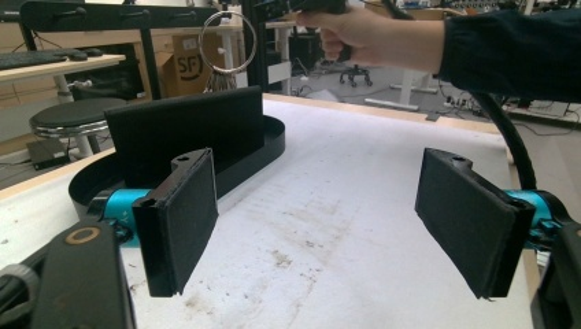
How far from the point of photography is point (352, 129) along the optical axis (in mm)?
513

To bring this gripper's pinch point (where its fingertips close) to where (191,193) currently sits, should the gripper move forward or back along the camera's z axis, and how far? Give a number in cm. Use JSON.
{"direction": "back", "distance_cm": 2.9}

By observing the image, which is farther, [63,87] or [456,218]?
[63,87]

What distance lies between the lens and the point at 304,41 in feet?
12.709

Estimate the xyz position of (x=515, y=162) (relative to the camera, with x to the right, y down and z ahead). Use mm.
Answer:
(297, -3, 389)

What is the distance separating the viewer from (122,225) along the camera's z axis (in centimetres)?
7.9

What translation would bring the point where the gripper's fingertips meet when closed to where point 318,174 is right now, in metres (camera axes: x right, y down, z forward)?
(0.026, 0.005, 0.263)

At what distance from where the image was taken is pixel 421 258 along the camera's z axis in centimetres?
24.7

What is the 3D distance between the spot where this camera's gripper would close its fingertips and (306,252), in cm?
15.8

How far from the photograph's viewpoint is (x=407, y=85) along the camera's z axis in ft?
9.081

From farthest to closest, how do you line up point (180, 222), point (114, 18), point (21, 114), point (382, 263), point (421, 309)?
point (21, 114)
point (114, 18)
point (382, 263)
point (421, 309)
point (180, 222)

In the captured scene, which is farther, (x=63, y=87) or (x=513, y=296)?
(x=63, y=87)

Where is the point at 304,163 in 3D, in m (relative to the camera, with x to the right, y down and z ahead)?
(0.019, -0.001, 0.402)

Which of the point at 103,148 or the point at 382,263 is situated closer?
the point at 382,263

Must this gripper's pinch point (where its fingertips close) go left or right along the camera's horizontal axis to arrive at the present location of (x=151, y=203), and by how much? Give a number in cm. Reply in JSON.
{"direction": "left", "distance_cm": 4.3}

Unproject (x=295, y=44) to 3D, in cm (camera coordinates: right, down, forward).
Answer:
(5.9, -154.1, 380.9)

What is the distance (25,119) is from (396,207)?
2001 millimetres

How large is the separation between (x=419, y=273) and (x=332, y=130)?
12.33 inches

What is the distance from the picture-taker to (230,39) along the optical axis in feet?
7.281

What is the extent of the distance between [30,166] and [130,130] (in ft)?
6.746

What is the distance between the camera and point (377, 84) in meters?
3.616

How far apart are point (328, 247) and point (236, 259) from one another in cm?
8.0

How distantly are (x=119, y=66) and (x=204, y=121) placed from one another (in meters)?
2.535

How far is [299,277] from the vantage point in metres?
0.232

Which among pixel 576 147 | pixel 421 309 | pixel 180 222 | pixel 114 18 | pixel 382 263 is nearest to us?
pixel 180 222

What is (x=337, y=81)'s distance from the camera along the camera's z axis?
374.1 cm

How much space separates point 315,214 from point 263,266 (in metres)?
0.084
